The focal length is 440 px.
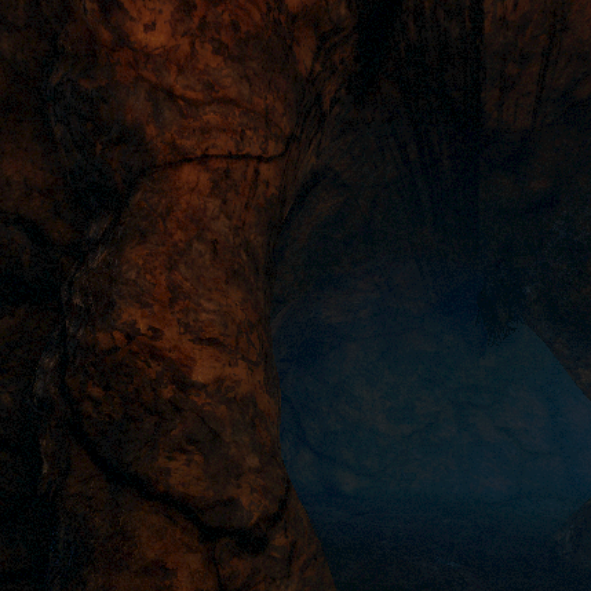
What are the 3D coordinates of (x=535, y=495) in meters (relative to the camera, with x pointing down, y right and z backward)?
(4.94, 5.84, -10.71)

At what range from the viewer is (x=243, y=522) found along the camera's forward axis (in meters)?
2.30

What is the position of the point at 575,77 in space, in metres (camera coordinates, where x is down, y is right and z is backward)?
(-1.72, 2.24, -4.01)

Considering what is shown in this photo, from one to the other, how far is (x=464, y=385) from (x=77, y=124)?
449 inches

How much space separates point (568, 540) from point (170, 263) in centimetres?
662

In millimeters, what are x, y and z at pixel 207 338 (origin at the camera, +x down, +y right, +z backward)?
(268, -539, -2615)

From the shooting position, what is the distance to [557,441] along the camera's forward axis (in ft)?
40.1

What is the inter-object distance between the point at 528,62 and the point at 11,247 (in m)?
4.24

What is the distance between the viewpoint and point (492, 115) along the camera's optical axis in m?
4.26

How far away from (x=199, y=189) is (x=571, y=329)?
6.19 metres

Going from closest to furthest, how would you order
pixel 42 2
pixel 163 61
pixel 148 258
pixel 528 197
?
pixel 148 258
pixel 163 61
pixel 42 2
pixel 528 197

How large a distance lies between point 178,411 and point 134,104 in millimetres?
1958

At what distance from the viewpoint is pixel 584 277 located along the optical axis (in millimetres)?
5793

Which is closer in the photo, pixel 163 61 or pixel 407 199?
pixel 163 61

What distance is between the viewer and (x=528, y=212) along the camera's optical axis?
6641 millimetres

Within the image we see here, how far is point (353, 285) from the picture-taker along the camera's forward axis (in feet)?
29.8

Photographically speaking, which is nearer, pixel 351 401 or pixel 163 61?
pixel 163 61

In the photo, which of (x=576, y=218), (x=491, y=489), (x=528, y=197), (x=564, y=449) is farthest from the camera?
(x=564, y=449)

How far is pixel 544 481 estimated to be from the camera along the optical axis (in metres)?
10.9

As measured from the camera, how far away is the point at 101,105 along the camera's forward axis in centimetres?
301

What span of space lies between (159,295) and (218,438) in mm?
916

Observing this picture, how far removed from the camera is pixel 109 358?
2524 millimetres
